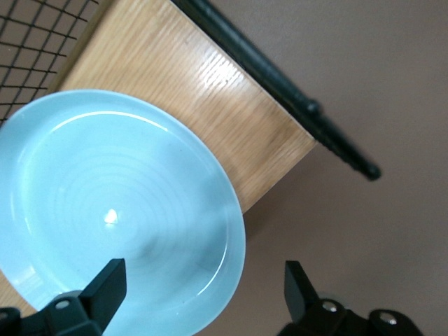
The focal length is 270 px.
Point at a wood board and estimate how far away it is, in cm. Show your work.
Pixel: (231, 119)
Endpoints: (87, 29), (295, 163)
Apparent span = √((295 − 87)² + (163 − 29)²) = 247 px
True span ≈ 14.9 cm
Distance = focal length × true span ÷ apparent span = 270 × 14.9 ÷ 247 = 16.3 cm
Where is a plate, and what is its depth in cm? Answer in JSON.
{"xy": [119, 210], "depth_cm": 18.5}
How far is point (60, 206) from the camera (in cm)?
19.2
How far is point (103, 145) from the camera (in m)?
0.174
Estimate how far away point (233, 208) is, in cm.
16.9
